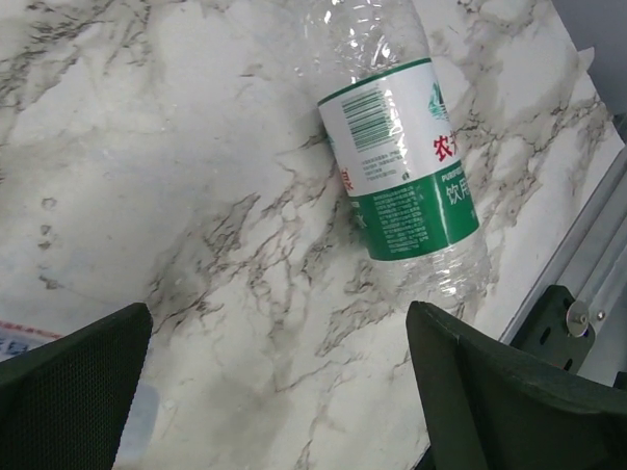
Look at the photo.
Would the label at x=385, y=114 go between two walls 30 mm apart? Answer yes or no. No.
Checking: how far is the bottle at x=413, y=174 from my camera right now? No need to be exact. 222 mm.
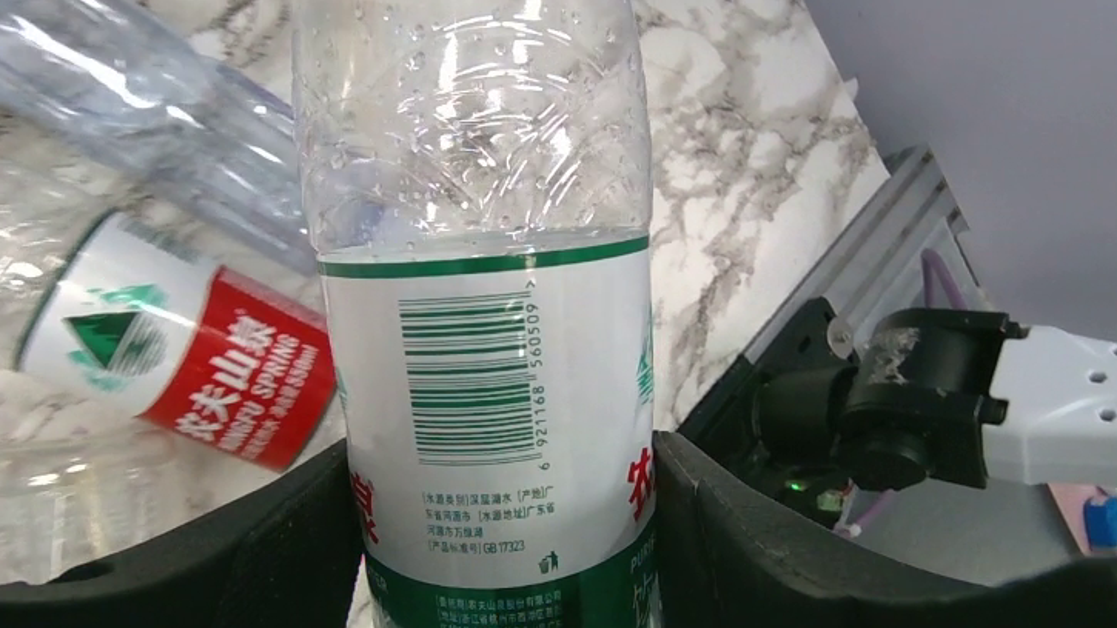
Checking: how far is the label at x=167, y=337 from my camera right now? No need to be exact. 213 mm.
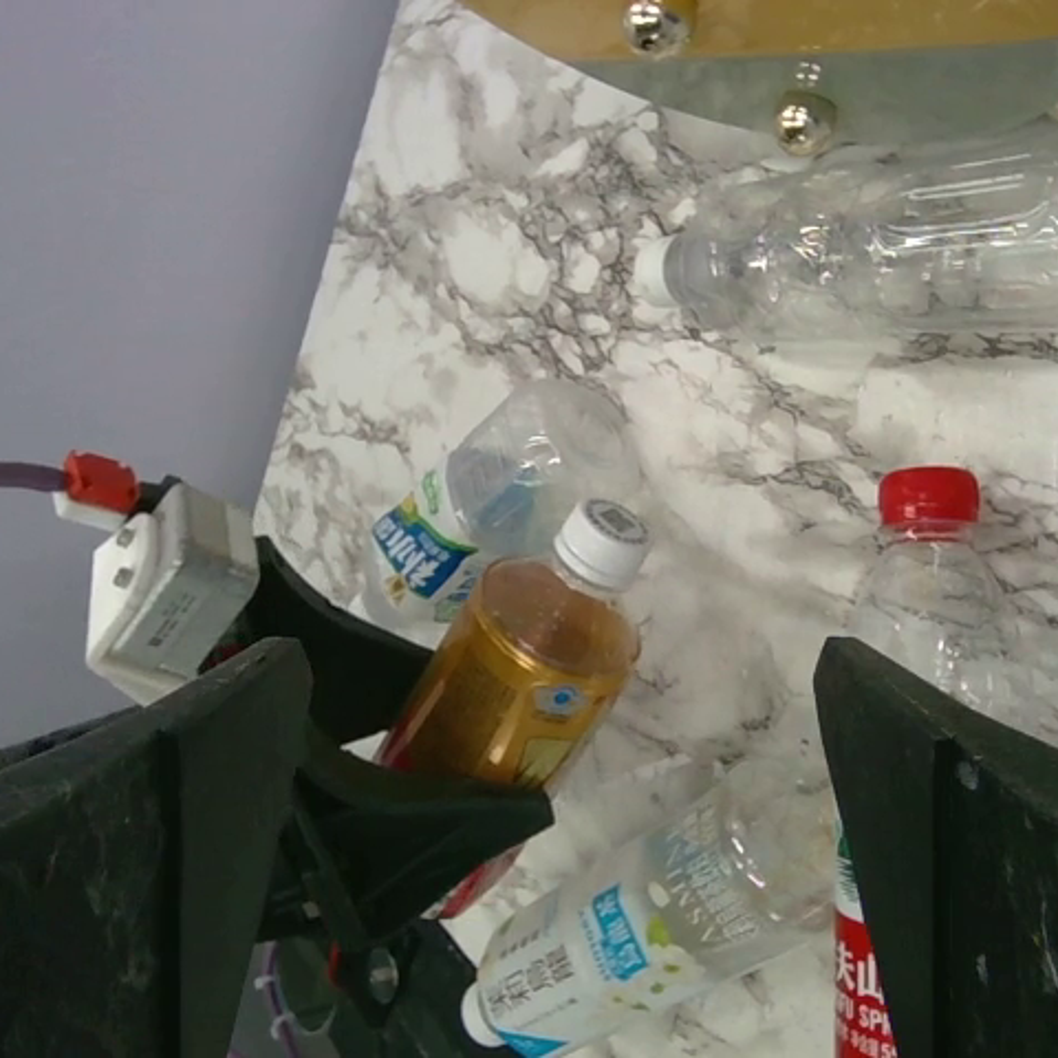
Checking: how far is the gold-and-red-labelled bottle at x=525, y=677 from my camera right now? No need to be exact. 321 mm.
